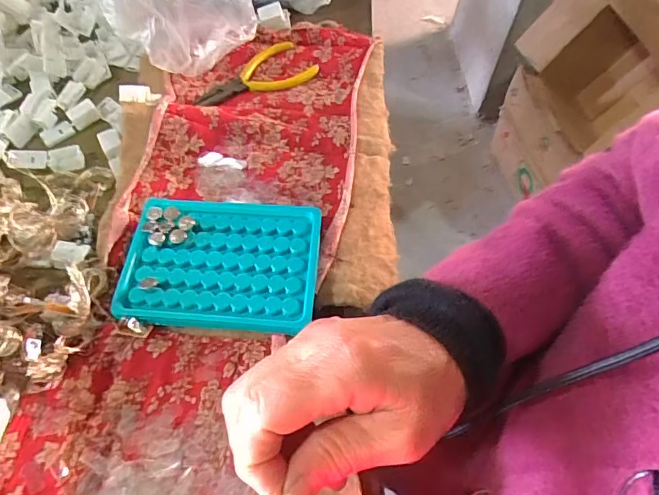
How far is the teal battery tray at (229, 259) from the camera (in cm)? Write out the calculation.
Endpoints: (125, 259), (318, 274)
Actual size ~ 13.9 cm
Size in pixels = sqrt((318 - 125)**2 + (274 - 259)**2) = 194 px
Focal length ~ 470 px
Distance from the camera = focal length * actual size / size in pixels = 470 * 13.9 / 194 = 33.7 cm
